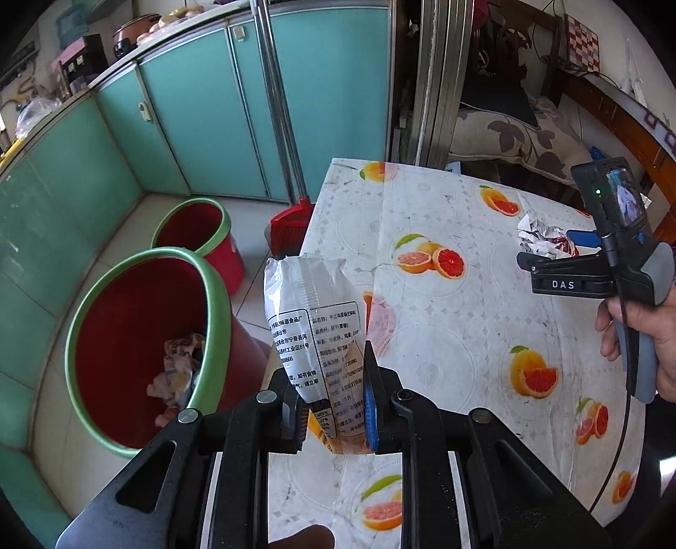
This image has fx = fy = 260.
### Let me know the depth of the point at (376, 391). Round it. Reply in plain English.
I'd say 8 cm.

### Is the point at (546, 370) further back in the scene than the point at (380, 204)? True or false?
false

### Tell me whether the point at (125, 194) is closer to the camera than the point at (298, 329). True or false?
false

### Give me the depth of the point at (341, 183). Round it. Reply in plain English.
Close to 34 cm.

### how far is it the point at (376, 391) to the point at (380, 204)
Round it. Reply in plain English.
roughly 27 cm

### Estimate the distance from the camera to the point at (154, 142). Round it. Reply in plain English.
Roughly 79 cm.

